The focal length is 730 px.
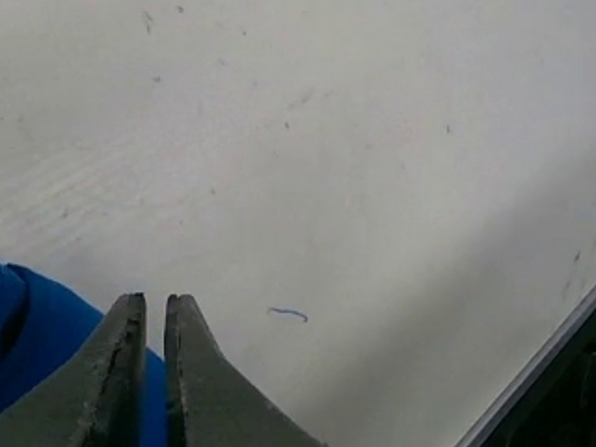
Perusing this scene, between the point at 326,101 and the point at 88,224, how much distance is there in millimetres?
124

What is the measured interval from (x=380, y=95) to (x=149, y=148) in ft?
0.425

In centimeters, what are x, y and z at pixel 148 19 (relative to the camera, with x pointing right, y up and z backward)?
(-5.2, 7.1, -24.5)

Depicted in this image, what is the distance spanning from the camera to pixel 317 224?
31.7 cm

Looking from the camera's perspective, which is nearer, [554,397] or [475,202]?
[475,202]

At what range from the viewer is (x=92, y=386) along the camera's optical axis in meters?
0.093

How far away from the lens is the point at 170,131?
25.6cm

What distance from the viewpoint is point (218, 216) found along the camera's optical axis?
27.7 centimetres

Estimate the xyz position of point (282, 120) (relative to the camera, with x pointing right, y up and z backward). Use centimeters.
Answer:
(-0.7, 4.2, -29.6)

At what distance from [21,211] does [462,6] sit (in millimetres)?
256

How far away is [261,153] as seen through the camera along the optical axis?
28.9 cm

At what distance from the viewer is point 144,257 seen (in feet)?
0.833

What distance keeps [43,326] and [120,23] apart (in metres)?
0.108

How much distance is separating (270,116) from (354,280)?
3.57 inches

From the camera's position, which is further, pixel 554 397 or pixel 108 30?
pixel 554 397

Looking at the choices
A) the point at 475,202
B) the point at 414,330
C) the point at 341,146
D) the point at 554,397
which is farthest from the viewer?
the point at 554,397

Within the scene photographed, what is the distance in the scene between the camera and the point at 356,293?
0.340 m

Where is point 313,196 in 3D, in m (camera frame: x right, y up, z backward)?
(0.006, 0.012, -0.313)

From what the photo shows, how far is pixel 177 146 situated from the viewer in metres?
0.259

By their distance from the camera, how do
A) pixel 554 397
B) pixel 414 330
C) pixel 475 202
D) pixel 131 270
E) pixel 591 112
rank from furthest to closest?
pixel 591 112
pixel 554 397
pixel 475 202
pixel 414 330
pixel 131 270

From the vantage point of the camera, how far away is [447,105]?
37.6cm

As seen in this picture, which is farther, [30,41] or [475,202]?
[475,202]

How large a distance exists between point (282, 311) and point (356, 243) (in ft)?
0.172
